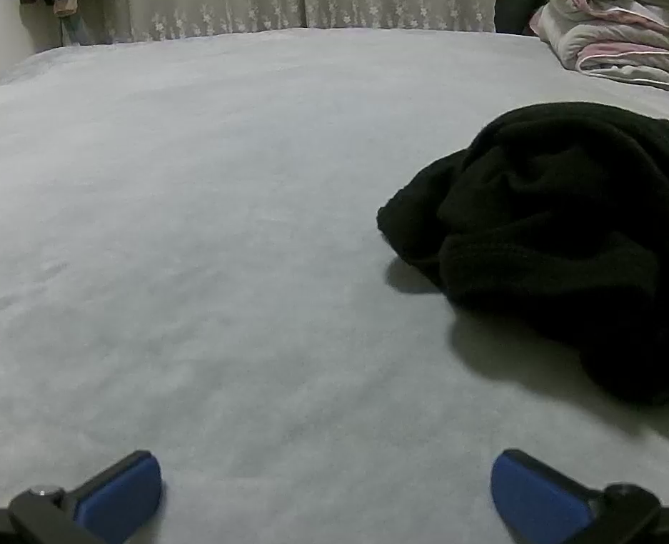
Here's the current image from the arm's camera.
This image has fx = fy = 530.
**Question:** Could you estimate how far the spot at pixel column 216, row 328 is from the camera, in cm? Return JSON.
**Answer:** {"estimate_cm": 20.2}

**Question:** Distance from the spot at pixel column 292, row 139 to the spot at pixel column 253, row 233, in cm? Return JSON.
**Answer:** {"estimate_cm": 16.8}

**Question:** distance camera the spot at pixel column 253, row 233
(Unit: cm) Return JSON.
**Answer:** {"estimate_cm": 27.1}

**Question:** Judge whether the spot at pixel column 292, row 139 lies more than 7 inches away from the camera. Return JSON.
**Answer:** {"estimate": true}

